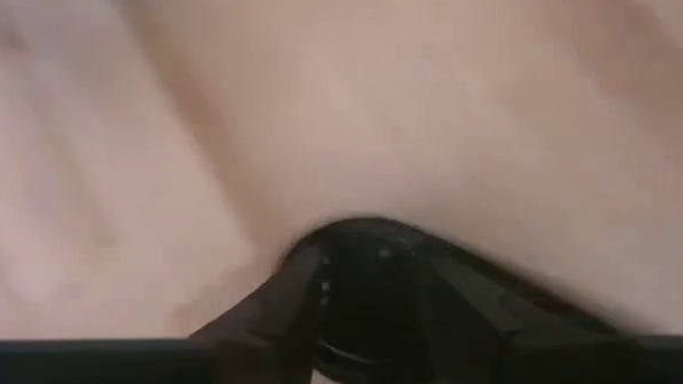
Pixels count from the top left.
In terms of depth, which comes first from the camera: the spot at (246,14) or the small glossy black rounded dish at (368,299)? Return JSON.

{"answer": "small glossy black rounded dish at (368,299)"}

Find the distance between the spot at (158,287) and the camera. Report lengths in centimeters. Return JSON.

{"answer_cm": 13.3}

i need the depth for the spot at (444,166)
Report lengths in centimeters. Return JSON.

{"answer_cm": 11.8}

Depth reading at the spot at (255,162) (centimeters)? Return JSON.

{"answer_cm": 13.1}

